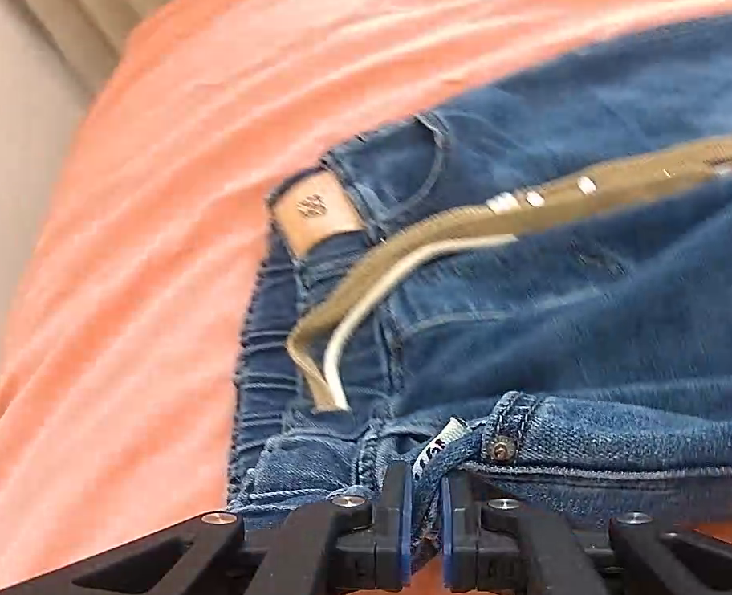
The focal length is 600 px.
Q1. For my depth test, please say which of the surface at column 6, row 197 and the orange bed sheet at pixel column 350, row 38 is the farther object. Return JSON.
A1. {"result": "surface at column 6, row 197"}

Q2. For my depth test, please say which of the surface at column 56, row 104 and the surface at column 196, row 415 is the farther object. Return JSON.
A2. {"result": "surface at column 56, row 104"}

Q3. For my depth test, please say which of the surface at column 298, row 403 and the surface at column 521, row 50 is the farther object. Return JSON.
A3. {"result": "surface at column 521, row 50"}

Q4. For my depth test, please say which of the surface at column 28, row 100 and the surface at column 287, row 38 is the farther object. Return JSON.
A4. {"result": "surface at column 28, row 100"}

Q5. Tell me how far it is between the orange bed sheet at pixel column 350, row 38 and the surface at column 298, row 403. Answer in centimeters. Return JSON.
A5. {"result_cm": 40}

